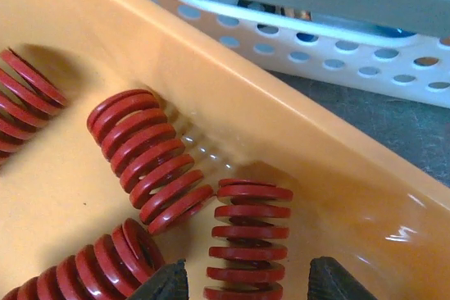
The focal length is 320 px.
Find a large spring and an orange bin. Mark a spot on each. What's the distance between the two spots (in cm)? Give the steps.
Large spring: pixel (128, 125), depth ≈ 11.7 cm
Orange bin: pixel (419, 246), depth ≈ 10.9 cm
Gap in the image plane ≈ 11.1 cm
Depth gap = 11.7 − 10.9 = 0.8 cm
Total distance = √(gap in the image plane² + depth gap²) = √(11.1² + 0.8²) = 11.1 cm
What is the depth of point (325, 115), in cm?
8.4
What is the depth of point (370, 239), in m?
0.128
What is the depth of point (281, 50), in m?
0.123
